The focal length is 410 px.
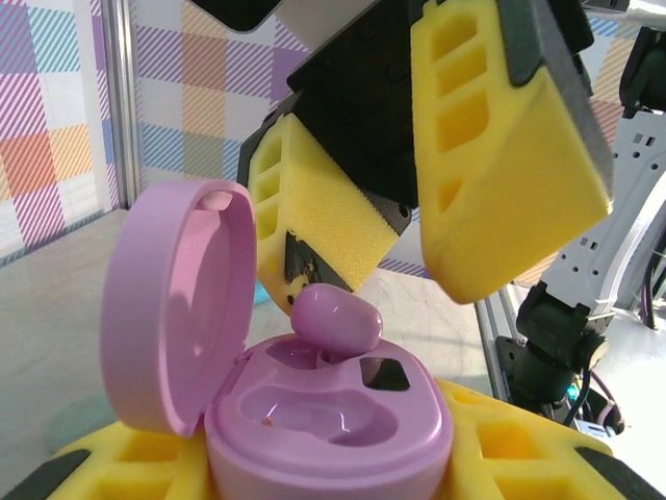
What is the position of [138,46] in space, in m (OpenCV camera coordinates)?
(-0.352, -0.383, 0.757)

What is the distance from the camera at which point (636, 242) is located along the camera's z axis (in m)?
0.39

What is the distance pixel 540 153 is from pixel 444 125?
19 mm

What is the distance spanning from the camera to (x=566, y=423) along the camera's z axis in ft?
1.50

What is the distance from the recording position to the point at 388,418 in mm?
62

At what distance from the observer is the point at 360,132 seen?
0.467 ft

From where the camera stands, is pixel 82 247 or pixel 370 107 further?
pixel 82 247

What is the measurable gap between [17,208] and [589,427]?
0.86 meters

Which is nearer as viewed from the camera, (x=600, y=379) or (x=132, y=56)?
(x=600, y=379)

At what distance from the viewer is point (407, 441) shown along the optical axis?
0.05 meters

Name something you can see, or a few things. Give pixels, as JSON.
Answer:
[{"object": "purple charging case", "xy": [333, 438]}, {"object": "lid", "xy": [182, 302]}]

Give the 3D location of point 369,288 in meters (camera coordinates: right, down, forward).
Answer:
(0.072, 0.062, 0.691)

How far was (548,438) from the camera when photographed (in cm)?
6.2

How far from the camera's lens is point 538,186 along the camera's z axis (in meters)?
0.07

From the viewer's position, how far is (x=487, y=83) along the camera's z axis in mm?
71

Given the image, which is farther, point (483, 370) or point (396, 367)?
point (483, 370)

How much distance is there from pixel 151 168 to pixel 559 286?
0.78m

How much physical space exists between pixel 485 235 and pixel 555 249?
15 millimetres
